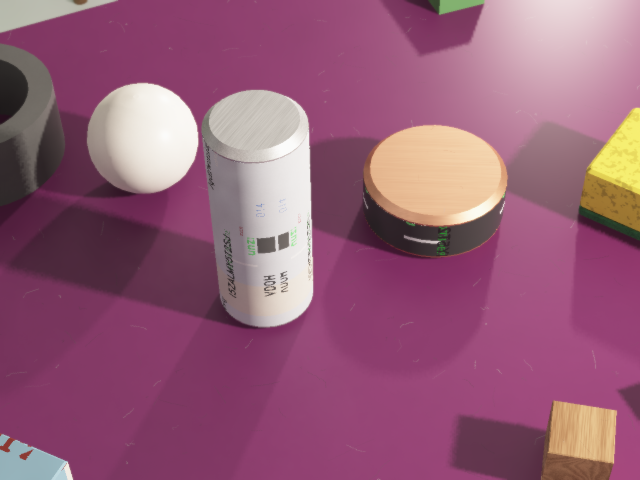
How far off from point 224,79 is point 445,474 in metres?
0.339

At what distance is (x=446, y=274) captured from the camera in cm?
70.9

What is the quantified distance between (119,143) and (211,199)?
0.361 ft

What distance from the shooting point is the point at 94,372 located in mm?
664

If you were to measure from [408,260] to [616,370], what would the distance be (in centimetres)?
13.6

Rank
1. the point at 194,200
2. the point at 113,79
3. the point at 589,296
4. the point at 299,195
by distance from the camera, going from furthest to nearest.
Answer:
1. the point at 113,79
2. the point at 194,200
3. the point at 589,296
4. the point at 299,195

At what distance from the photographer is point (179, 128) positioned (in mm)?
721

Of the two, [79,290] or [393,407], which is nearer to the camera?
[393,407]

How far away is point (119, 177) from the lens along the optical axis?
72.4cm

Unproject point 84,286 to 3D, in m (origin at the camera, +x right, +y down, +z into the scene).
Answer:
(-0.136, 0.027, 0.707)

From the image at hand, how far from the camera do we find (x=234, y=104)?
24.01 inches

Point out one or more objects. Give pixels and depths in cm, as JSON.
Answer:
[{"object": "cube", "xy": [579, 443], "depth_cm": 59.2}]

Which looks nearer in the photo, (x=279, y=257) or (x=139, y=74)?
(x=279, y=257)

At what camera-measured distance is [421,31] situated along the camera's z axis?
866 millimetres

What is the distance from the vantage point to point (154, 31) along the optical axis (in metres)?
0.870

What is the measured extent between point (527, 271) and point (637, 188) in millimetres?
79

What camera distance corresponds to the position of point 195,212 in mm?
746

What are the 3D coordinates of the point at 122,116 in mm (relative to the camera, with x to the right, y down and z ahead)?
(-115, -72, 712)
